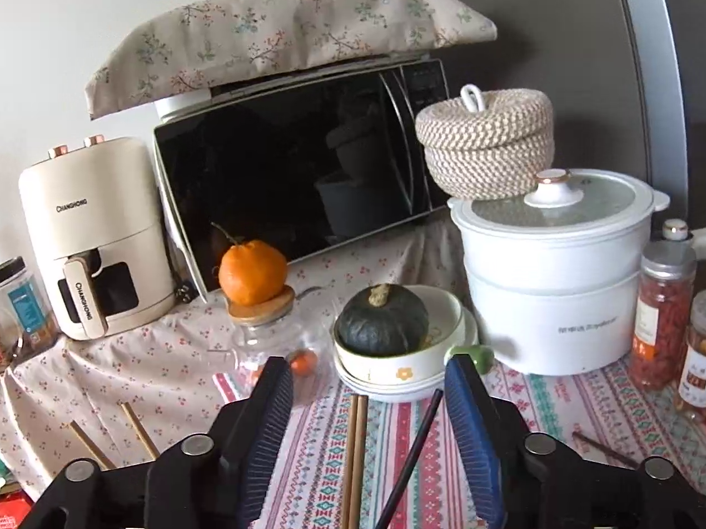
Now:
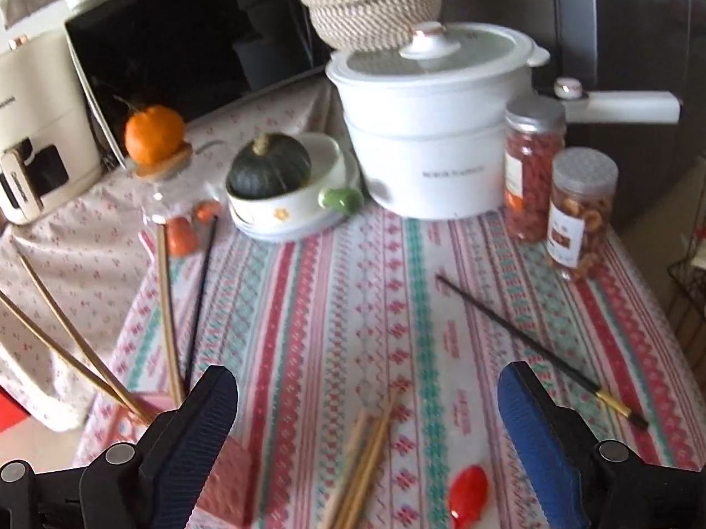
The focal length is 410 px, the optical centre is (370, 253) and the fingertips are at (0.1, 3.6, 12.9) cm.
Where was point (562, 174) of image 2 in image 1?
[705, 317]
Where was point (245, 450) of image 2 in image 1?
out of view
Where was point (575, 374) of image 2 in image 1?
out of view
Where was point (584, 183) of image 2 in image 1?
out of view
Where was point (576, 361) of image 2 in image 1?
out of view
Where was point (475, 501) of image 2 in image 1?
out of view
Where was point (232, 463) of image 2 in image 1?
out of view
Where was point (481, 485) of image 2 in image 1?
out of view
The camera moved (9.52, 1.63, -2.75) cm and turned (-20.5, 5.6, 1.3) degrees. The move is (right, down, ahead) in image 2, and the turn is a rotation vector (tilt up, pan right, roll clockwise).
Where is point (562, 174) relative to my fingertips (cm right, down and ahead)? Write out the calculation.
In image 1: (705, 317)
Lens distortion: too large to triangulate
Depth by eye ≈ 30.8 cm
Right of the camera ≈ 15.9 cm
Down from the camera ≈ -6.5 cm
Offset = (right, down, depth) − fingertips = (15.9, -6.5, 30.8) − (0.1, 3.6, 12.9) = (15.8, -10.1, 17.9) cm
Is that point where the fingertips would close? no
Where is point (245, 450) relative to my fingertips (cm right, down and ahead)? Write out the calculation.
In image 1: out of view, so can't triangulate
Depth by eye ≈ 29.5 cm
Right of the camera ≈ -10.2 cm
Down from the camera ≈ 16.1 cm
Offset = (right, down, depth) − fingertips = (-10.2, 16.1, 29.5) − (0.1, 3.6, 12.9) = (-10.3, 12.5, 16.6) cm
Is that point where the fingertips would close? no
